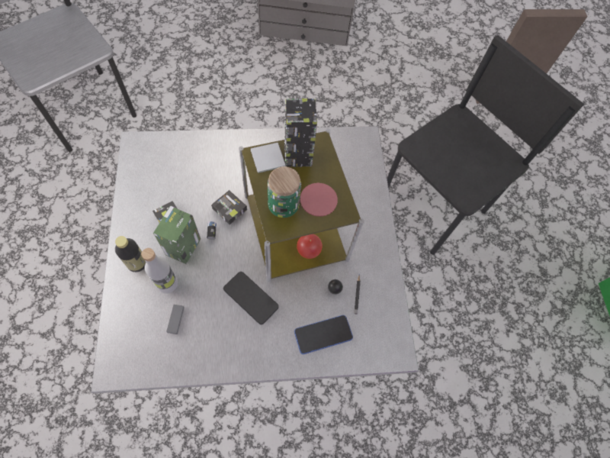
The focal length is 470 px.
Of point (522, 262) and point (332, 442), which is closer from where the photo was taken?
point (332, 442)

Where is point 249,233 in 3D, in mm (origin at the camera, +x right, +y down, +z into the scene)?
(-170, 15, 1450)

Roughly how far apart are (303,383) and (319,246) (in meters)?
0.912

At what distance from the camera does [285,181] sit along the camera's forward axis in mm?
1082

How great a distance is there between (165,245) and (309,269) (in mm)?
421

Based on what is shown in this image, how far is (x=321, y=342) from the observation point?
51.65 inches

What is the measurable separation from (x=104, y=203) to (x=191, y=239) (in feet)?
4.001

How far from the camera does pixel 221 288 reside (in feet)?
4.498

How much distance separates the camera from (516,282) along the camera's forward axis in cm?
229.7

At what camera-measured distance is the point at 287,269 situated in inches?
54.99

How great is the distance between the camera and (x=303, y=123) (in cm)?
108.2

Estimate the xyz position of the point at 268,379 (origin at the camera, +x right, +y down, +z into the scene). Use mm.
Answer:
(-100, 406, 1269)

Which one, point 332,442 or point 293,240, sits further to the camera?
point 332,442

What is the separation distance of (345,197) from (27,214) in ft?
6.002

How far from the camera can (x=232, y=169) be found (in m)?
1.545

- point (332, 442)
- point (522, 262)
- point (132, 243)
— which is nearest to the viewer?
point (132, 243)

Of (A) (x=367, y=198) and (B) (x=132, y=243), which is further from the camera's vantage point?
(A) (x=367, y=198)

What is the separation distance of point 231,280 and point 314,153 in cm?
44.1

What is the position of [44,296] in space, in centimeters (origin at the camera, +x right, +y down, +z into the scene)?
(-118.5, 30.7, 214.1)

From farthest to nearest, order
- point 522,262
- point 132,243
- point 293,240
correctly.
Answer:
1. point 522,262
2. point 293,240
3. point 132,243

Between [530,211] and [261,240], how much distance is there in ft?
5.527

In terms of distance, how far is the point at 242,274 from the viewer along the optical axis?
1.384 m

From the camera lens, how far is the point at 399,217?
241.6 cm
